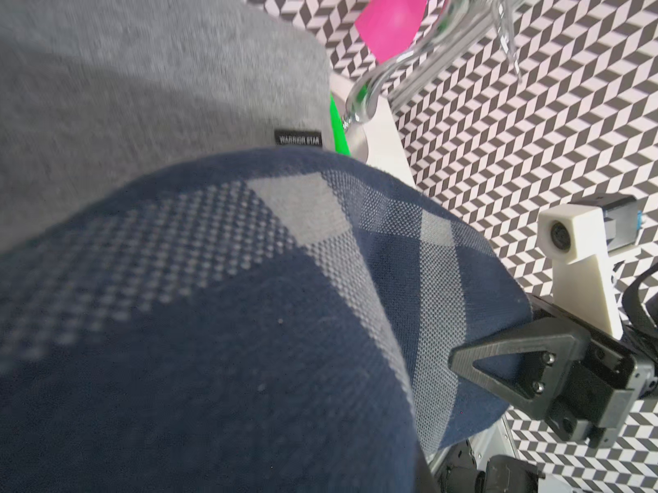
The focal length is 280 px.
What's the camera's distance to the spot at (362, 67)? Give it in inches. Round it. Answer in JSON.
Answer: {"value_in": 26}
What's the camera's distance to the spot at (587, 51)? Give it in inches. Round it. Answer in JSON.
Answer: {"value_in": 19}
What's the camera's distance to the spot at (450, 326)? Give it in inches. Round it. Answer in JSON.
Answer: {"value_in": 7}
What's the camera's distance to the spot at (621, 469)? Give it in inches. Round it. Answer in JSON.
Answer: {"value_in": 21}
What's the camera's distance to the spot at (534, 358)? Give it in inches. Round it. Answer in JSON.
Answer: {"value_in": 7}
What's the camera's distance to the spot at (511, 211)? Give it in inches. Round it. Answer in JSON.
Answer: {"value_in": 24}
